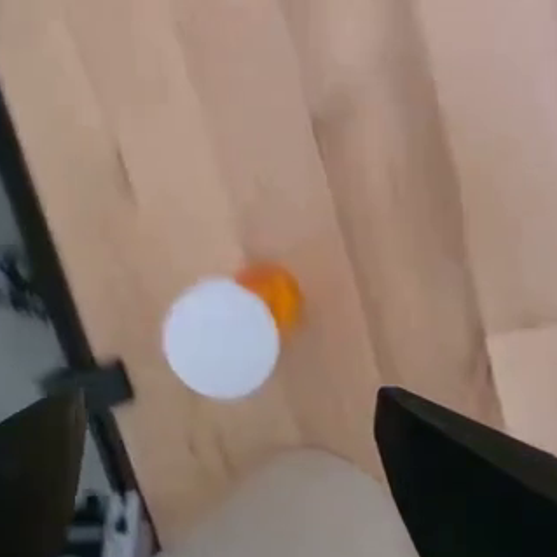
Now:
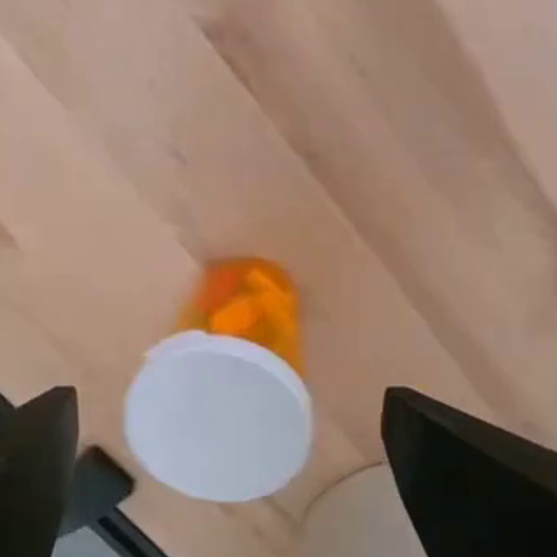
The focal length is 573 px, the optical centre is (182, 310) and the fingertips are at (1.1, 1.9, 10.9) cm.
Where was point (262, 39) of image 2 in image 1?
[346, 149]
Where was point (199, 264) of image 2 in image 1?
[244, 255]
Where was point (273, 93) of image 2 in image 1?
[336, 173]
